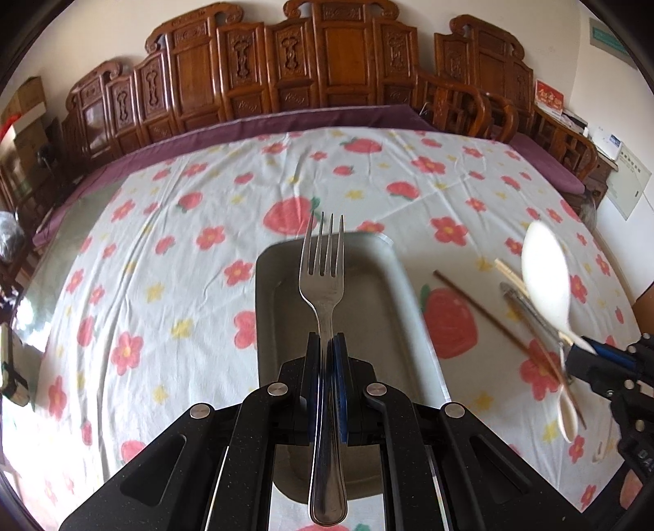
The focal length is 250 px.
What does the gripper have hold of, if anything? It is holding a metal fork.
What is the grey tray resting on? It is on a table covered with a white cloth patterned with flowers and fruit.
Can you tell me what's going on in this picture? A black gripper holds a metal fork above a grey tray on a table with a flower and fruit patterned cloth, with spoons and other utensils to the right and carved wooden seats behind.
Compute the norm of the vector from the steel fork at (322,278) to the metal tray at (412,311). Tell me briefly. Roughly 8 centimetres in a straight line.
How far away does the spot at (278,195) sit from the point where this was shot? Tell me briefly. I'd say 35 centimetres.
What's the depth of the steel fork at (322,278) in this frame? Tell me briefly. About 16 centimetres.
